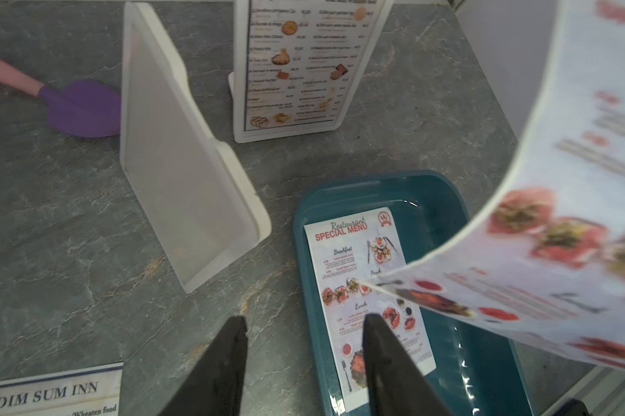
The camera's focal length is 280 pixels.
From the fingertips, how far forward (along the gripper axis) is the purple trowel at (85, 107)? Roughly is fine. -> 28 centimetres from the fingertips.
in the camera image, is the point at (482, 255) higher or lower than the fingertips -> In the camera image, the point at (482, 255) appears higher than the fingertips.
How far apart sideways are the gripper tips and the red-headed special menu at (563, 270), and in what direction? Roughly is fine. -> Estimate: 9 centimetres to the right.
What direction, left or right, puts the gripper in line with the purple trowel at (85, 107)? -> Left, judging by the image.
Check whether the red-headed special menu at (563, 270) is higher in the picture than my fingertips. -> Yes.
